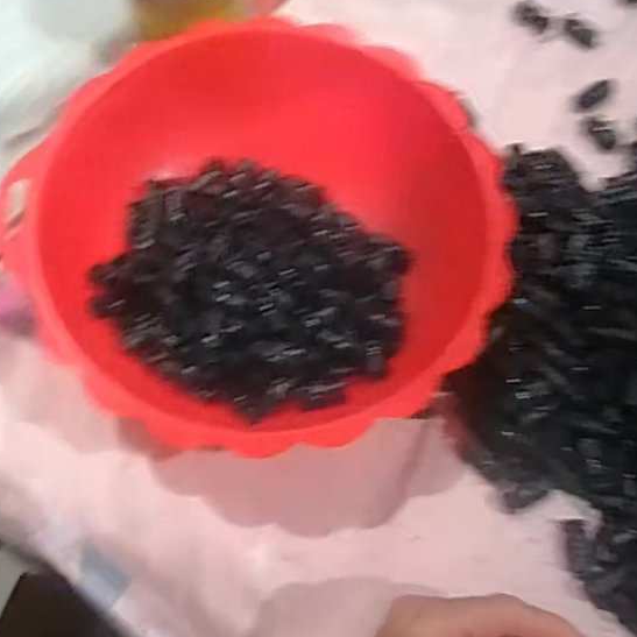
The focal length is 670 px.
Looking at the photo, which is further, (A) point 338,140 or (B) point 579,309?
(A) point 338,140

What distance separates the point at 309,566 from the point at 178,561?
7.0 cm

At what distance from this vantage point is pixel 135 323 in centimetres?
36.6

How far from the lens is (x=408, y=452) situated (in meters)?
0.378

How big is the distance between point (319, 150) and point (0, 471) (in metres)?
0.264

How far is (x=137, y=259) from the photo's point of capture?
1.233 feet

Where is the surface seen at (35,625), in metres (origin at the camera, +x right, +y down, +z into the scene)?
(-0.283, 0.308, 0.641)

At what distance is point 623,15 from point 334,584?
1.472 feet

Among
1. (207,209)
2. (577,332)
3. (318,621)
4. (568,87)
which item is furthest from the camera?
(568,87)

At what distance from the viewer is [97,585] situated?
1.147ft

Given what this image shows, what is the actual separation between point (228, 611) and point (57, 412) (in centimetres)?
14.8

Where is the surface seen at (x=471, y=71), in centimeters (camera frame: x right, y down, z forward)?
(10.8, -17.3, 48.7)

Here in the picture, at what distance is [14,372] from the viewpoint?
378mm

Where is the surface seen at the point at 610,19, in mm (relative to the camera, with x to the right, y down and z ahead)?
(212, -215, 503)

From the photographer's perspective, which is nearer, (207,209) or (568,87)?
(207,209)

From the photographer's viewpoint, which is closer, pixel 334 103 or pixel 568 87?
pixel 334 103

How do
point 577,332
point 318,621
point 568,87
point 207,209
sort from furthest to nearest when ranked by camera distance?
point 568,87
point 207,209
point 577,332
point 318,621

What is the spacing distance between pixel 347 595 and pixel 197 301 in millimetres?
177

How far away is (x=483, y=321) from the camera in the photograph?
0.334 metres

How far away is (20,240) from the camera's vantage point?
340 mm

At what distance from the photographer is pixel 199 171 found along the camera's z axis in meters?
0.423

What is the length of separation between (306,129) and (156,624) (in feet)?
0.983

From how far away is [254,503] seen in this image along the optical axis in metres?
0.365
